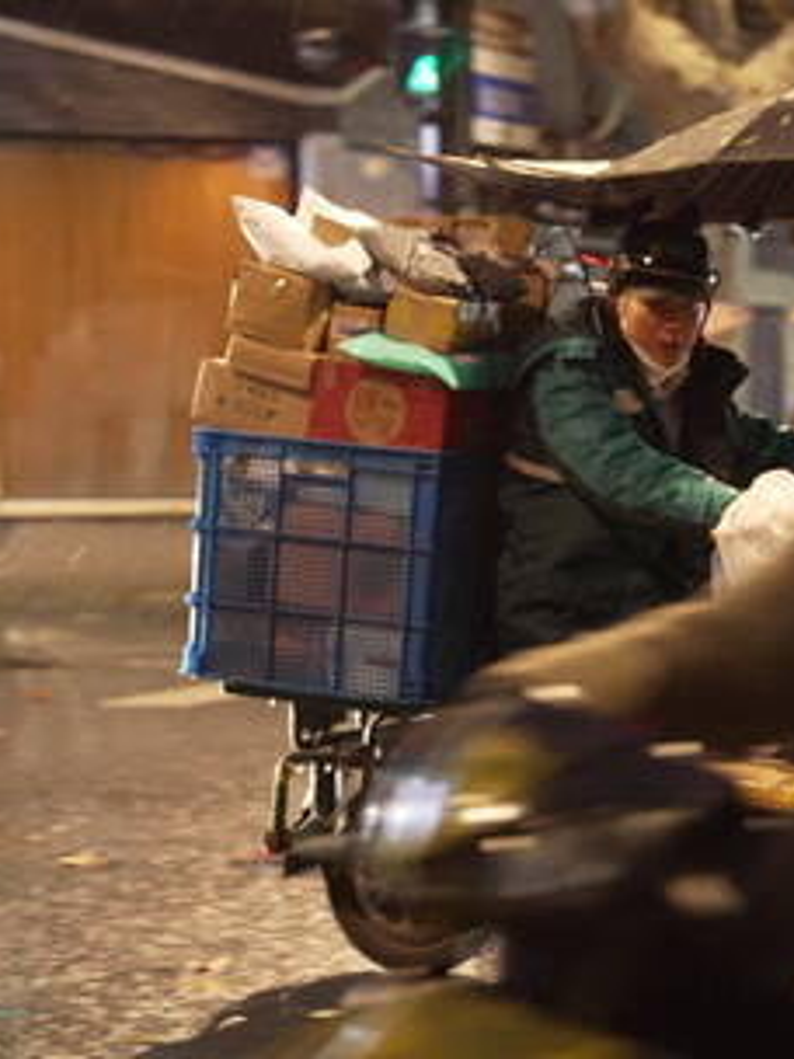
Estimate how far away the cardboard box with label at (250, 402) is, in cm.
655.5
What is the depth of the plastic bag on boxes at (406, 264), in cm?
654.3
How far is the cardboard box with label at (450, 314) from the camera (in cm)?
632.2
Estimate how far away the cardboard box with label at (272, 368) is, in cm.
650.4
